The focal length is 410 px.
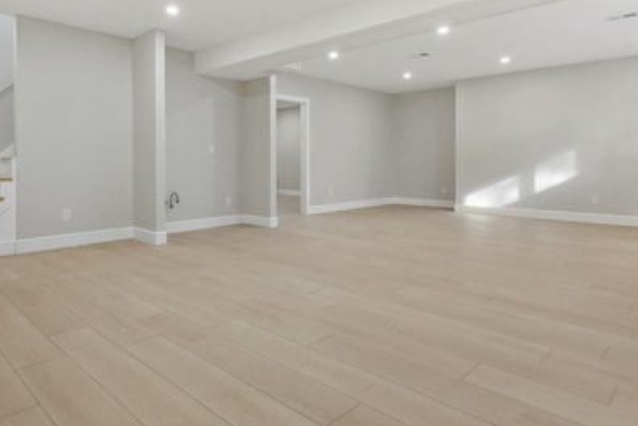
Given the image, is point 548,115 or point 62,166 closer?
point 62,166

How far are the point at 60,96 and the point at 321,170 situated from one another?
4.58m

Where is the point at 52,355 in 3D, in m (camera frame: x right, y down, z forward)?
(-1.32, 0.69, 2.03)

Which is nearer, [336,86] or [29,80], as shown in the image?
[29,80]

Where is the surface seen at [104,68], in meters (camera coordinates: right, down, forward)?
(-2.60, -1.75, 4.60)

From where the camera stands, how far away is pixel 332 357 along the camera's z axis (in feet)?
6.99

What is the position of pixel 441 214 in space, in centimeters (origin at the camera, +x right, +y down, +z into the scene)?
(218, -3, 779)

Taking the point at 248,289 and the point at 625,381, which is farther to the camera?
the point at 248,289

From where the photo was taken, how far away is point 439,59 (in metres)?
6.30

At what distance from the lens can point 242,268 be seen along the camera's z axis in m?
3.76

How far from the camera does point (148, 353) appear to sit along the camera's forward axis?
6.85ft

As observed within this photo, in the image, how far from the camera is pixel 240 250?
450cm

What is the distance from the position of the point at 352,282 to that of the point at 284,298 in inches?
26.2

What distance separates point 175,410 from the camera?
1.64 m

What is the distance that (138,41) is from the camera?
4.77 metres

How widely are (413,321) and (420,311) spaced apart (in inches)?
7.3

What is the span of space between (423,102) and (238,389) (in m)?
8.27

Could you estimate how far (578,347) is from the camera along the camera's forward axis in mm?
2351

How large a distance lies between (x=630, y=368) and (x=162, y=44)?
4.93 meters

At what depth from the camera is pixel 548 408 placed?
1.78 meters

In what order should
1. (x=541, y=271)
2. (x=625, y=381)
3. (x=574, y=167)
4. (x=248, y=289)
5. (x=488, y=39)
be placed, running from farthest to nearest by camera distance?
(x=574, y=167)
(x=488, y=39)
(x=541, y=271)
(x=248, y=289)
(x=625, y=381)

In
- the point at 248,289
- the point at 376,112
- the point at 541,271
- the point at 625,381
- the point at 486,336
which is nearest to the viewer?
the point at 625,381

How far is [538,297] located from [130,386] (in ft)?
8.84
